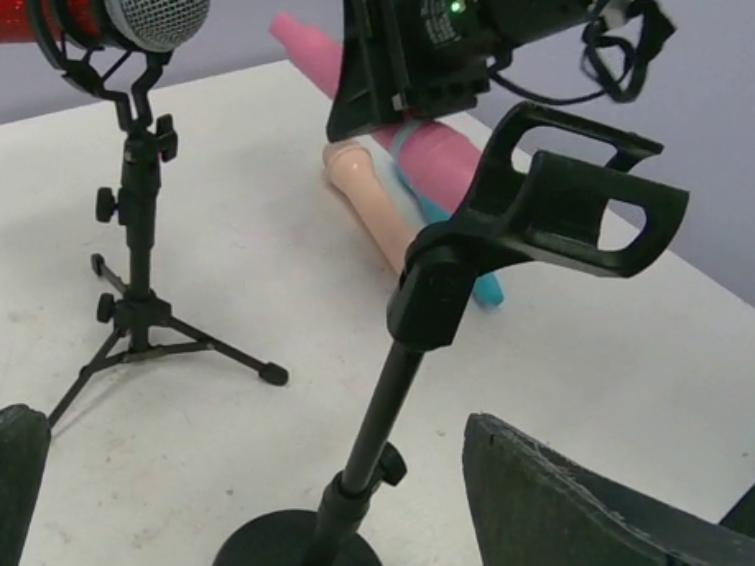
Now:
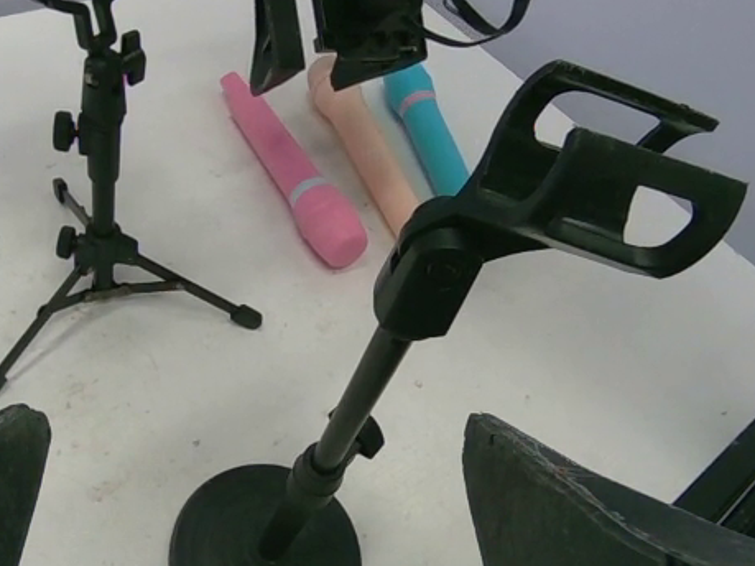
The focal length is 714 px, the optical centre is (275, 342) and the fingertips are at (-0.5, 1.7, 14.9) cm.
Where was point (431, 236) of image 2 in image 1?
[431, 253]
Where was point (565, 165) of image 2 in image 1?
[532, 182]
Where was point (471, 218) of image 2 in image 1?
[462, 234]
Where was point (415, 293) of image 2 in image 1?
[420, 305]
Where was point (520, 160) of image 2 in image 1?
[499, 184]
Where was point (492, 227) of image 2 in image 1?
[480, 241]
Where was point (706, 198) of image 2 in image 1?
[656, 204]
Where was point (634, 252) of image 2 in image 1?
[602, 255]
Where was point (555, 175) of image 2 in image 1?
[525, 191]
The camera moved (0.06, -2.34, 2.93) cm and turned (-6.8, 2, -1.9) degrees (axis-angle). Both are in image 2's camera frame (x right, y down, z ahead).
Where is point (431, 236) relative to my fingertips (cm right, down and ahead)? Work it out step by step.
In image 1: (431, 253)
Lens distortion: small
Corrected for the turn = (431, 253) rotated by (6.8, -2, 1.9) degrees = (412, 171)
Parallax in y = 171 - 236 = -65 px
Pixels from centre = 171 - 342 = -171 px
Depth = (focal length * move down - pixels from centre * move ahead) / parallax = (714 * (-2.34) - (-171) * 2.93) / (-65) = (-1670.76 - (-501.03)) / (-65) = -1169.73 / (-65) = 18.0 cm
Right of the camera = (x - centre x) * depth / focal length = (431 - 275) * 18.0 / 714 = 3.9 cm
Down from the camera = (y - centre y) * depth / focal length = (236 - 342) * 18.0 / 714 = -2.7 cm
From the fingertips = (right, down, depth) - fingertips = (3.9, -2.7, 18.0) - (-0.5, 1.7, 14.9) = (4.4, -4.4, 3.1) cm
If I closed now, would that point be between the fingertips? no
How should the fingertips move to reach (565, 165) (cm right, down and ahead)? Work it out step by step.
In image 1: (532, 182)
Lens distortion: small
Corrected for the turn = (532, 182) rotated by (6.8, -2, 1.9) degrees = (519, 101)
Parallax in y = 101 - 165 = -64 px
Pixels from centre = 101 - 342 = -241 px
Depth = (focal length * move down - pixels from centre * move ahead) / parallax = (714 * (-2.34) - (-241) * 2.93) / (-64) = (-1670.76 - (-706.13)) / (-64) = -964.63 / (-64) = 15.1 cm
Right of the camera = (x - centre x) * depth / focal length = (565 - 275) * 15.1 / 714 = 6.1 cm
Down from the camera = (y - centre y) * depth / focal length = (165 - 342) * 15.1 / 714 = -3.7 cm
From the fingertips = (right, down, depth) - fingertips = (6.1, -3.7, 15.1) - (-0.5, 1.7, 14.9) = (6.6, -5.4, 0.2) cm
If I closed now, would that point be between the fingertips? no
